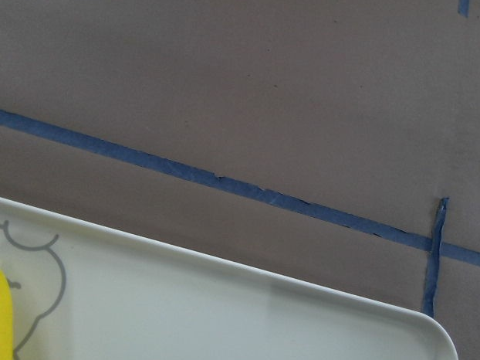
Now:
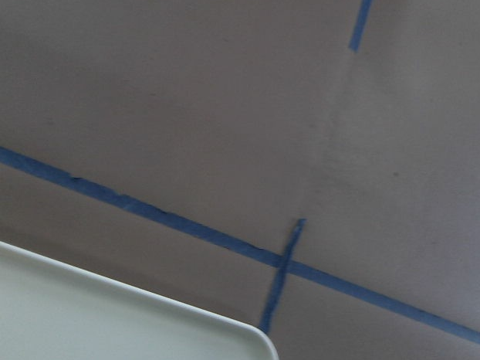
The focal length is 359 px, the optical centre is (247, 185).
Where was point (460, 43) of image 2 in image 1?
out of view
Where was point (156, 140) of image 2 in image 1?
[288, 132]
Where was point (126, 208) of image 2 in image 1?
[272, 202]
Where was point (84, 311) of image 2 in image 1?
[251, 311]
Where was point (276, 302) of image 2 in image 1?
[434, 287]
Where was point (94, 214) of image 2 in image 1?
[243, 212]
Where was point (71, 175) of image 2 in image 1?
[216, 175]
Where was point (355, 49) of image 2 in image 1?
[465, 13]
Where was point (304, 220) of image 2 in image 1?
[447, 199]
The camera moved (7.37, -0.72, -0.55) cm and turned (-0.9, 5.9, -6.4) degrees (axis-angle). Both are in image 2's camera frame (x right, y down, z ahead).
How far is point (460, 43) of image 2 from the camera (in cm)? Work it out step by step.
Same point in image 1: out of view, so can't triangulate
Estimated depth ≈ 38.4 cm
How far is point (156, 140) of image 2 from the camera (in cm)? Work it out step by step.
Same point in image 1: (288, 132)
Lens distortion: small
Without the rotation = (288, 132) rotated by (0.9, -5.9, 6.4) degrees = (257, 129)
Shift in x = 257 - 156 = 101 px
Pixels from centre = 257 - 247 = 10 px
Depth = (focal length × move right - pixels from centre × move ahead) / shift = (359 × 7.37 - 10 × (-0.55)) / 101 = (2645.83 - (-5.5)) / 101 = 2651.33 / 101 = 26.3 cm
